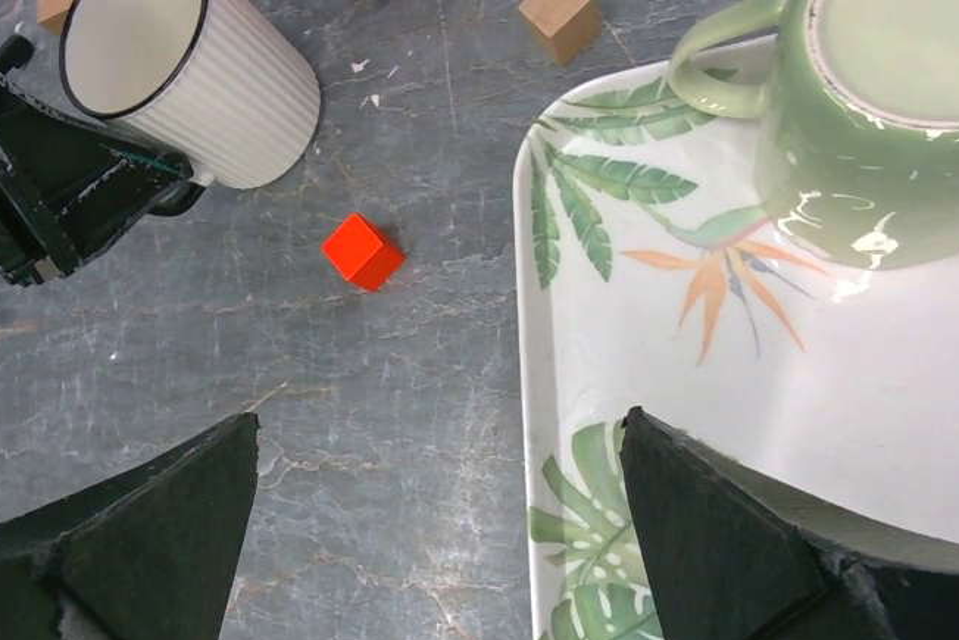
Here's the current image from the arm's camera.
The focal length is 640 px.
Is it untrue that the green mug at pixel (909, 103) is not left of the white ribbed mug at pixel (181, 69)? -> No
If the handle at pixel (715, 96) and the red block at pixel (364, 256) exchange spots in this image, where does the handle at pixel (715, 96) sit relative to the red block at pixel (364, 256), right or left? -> Left
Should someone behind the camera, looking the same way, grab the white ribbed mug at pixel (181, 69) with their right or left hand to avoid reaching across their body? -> Left
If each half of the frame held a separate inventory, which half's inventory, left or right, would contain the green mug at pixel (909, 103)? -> Right
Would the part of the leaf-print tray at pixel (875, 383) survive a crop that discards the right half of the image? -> No
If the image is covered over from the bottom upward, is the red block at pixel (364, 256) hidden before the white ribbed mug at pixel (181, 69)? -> Yes
